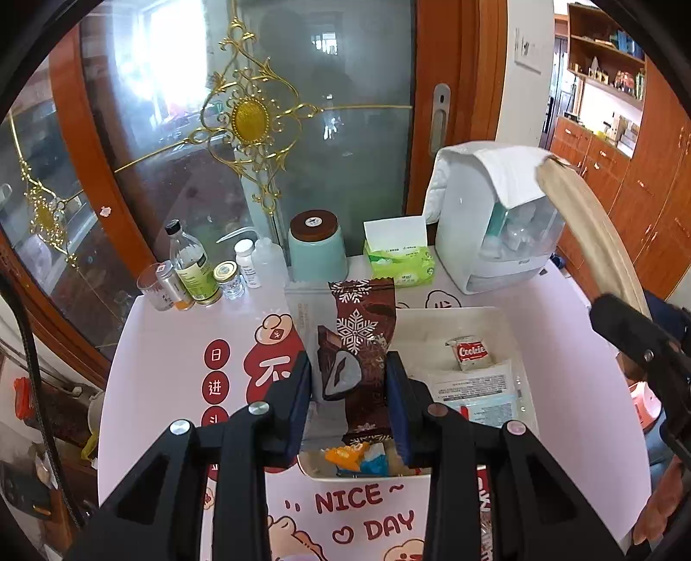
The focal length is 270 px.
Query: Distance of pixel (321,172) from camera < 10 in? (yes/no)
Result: no
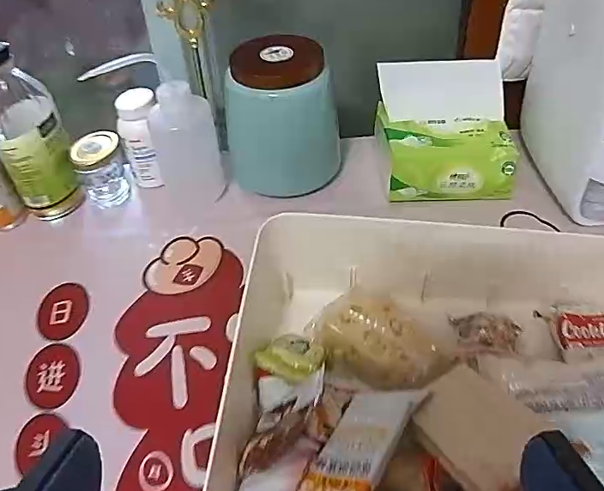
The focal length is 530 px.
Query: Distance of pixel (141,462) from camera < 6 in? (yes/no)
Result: no
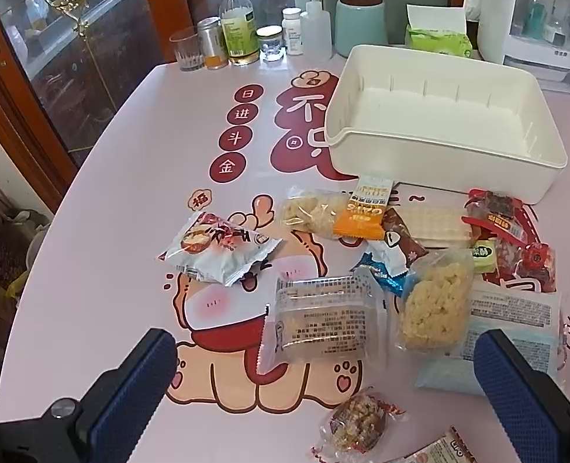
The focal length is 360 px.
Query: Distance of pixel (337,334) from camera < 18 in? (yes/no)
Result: yes
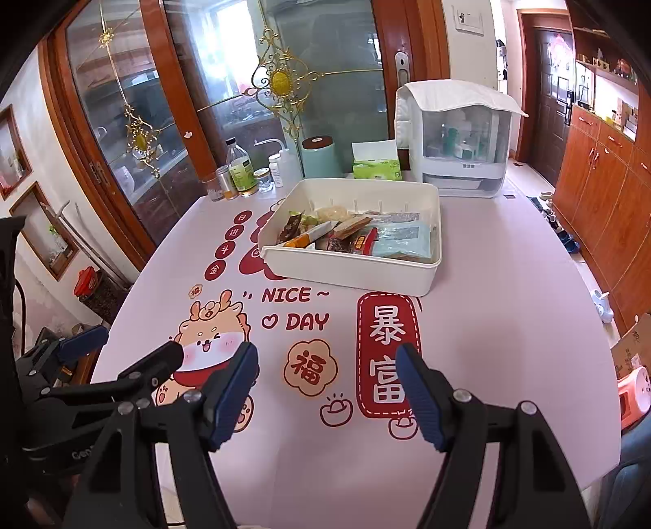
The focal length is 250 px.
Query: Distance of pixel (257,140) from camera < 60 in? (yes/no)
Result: yes
